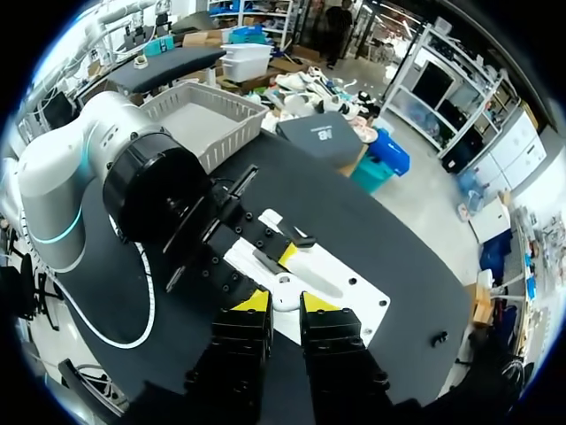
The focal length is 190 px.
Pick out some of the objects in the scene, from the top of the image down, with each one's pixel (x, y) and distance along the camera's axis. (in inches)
1. cardboard box: [282, 64], 70.9 in
2. white plastic bin: [236, 71], 44.1 in
3. gray plastic crate: [212, 123], 17.0 in
4. dark gray shoebox: [328, 137], 25.8 in
5. blue plastic bin: [385, 148], 42.1 in
6. blue plastic bin: [369, 174], 43.4 in

